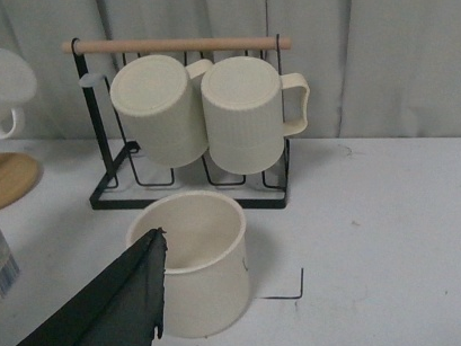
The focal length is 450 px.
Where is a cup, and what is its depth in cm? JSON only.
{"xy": [153, 94], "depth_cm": 42.0}
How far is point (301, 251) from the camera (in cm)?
44.9
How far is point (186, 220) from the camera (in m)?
0.41
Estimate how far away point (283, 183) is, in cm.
54.0
